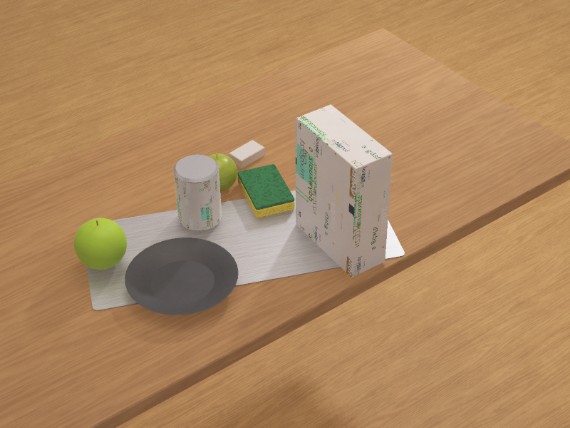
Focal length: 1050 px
lens-to-plate at (x=181, y=276) distance (meters) ... 1.66
the box at (x=342, y=189) to the can at (x=197, y=192) dist (meters) ... 0.25
depth of the can at (x=197, y=192) (meters) ... 1.70
the spot at pixel (x=374, y=289) or the block at (x=247, y=153) in front ... block at (x=247, y=153)
the spot at pixel (x=427, y=388) vs the box at (x=342, y=189) closest ... box at (x=342, y=189)
viewer distance to the spot at pixel (x=372, y=149) (meters) ... 1.56
